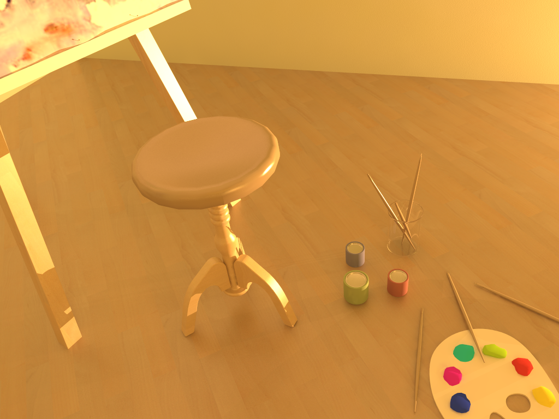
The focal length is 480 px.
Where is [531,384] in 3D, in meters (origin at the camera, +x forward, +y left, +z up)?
(1.17, -0.61, -0.42)

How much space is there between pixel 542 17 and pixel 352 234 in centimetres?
143

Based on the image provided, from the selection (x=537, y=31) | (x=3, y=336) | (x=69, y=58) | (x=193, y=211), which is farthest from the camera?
(x=537, y=31)

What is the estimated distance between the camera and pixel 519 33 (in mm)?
2249

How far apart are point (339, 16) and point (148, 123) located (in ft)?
3.69

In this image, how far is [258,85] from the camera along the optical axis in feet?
8.75

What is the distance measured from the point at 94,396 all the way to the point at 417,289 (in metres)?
0.95

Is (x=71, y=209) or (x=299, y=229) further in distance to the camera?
(x=71, y=209)

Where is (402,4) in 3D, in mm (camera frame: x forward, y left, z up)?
(2353, -596, 999)

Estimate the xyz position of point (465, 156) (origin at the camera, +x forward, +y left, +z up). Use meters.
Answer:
(1.95, -0.75, 0.21)

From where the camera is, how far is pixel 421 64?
2502 mm

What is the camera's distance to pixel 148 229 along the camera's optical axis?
1.79 metres

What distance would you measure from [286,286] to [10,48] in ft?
3.17

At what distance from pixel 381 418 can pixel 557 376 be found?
448 mm

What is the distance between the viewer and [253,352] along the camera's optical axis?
1.33 meters

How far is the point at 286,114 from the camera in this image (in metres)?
2.37

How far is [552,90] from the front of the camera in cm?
229

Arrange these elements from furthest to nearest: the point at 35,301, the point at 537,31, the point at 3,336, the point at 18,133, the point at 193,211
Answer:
the point at 18,133, the point at 537,31, the point at 193,211, the point at 35,301, the point at 3,336

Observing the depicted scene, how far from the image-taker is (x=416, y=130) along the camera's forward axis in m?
2.13

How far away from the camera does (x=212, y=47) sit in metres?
2.89

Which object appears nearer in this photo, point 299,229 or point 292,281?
point 292,281

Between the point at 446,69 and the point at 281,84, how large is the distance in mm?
858

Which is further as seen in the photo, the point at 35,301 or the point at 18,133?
the point at 18,133
